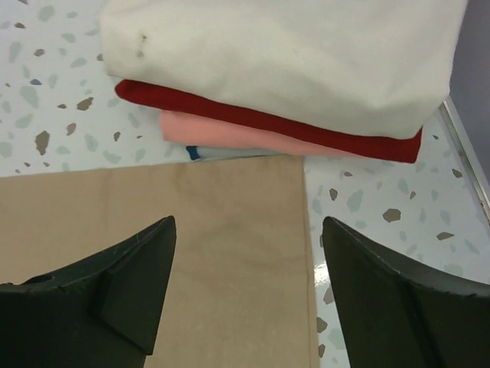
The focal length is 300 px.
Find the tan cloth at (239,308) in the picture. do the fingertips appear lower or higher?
higher
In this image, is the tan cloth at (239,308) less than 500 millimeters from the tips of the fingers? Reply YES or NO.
YES
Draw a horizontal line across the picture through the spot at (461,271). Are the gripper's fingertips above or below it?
above
